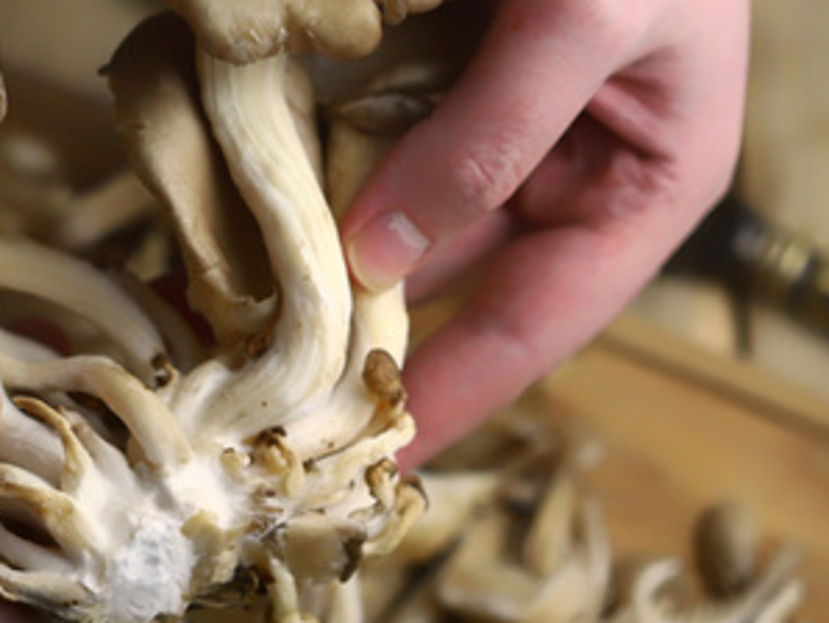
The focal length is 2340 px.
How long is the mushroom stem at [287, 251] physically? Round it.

approx. 7 cm

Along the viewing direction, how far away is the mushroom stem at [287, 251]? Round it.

approx. 42 cm

